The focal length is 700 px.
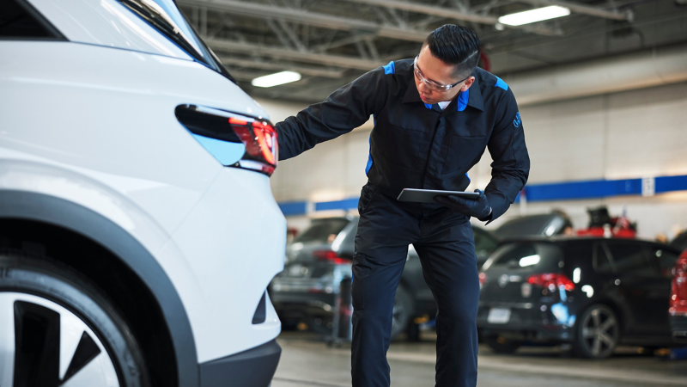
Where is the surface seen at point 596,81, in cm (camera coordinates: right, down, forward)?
(519, -230, 1432)

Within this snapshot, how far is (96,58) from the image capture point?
1794 millimetres

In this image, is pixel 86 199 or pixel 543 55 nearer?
pixel 86 199

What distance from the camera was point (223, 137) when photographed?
1886mm

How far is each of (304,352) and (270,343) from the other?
526cm

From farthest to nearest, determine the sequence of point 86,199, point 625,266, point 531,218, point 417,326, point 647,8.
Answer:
point 647,8, point 531,218, point 417,326, point 625,266, point 86,199

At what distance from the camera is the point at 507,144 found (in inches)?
107

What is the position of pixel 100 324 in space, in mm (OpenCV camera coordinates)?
(-618, 333, 1777)

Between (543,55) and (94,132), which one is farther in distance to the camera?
(543,55)

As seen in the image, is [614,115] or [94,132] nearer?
[94,132]

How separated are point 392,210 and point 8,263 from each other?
1423 mm

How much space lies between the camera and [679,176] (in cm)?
1370

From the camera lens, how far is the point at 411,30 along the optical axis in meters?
13.7

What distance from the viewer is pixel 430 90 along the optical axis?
2.47m

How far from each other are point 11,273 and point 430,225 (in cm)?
152

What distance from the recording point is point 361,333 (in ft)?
8.61

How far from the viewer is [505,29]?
15273mm

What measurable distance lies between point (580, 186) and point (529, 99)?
7.42ft

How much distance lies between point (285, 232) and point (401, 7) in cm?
1102

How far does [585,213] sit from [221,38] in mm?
9596

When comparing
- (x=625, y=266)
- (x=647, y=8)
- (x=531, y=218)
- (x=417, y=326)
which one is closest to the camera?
(x=625, y=266)

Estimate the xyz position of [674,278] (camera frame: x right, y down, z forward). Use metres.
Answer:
(2.79, 0.71, 5.88)

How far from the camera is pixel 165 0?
2047 mm
